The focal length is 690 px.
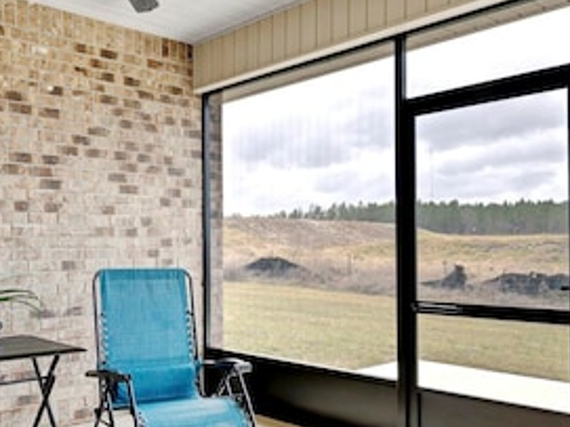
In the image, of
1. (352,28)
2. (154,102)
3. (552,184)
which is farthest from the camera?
(154,102)

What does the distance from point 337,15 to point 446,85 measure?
0.90 m

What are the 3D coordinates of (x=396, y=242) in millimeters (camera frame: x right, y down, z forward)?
(668, 187, 4400)

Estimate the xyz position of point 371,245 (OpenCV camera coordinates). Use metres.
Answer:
(0.54, 0.21, 4.59)

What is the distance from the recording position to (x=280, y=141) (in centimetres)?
528

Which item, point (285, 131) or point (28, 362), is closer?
point (28, 362)

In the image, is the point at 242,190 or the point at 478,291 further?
the point at 242,190

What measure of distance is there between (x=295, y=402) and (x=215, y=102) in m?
2.51

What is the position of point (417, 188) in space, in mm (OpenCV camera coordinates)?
(783, -149, 4355)

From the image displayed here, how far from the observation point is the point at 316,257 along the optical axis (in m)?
4.97

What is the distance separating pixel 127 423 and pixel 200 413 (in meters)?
1.64

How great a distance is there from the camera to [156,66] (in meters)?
5.43

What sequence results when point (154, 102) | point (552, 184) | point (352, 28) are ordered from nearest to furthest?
point (552, 184), point (352, 28), point (154, 102)

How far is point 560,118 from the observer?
3.82 metres

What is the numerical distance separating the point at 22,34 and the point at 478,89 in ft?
9.66

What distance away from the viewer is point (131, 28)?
5232 mm

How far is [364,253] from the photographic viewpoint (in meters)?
4.63

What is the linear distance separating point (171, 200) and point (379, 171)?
1.74m

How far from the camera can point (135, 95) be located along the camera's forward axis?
17.2 ft

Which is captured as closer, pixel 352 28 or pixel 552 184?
pixel 552 184

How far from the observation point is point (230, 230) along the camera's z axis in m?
5.63

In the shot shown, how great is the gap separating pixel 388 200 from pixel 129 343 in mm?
1872

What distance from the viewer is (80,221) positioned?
482 centimetres
